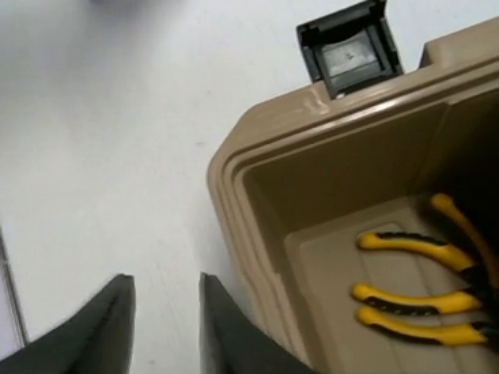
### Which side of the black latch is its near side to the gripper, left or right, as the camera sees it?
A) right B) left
B)

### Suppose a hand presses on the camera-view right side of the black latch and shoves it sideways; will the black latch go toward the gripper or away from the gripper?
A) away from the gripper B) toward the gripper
B)

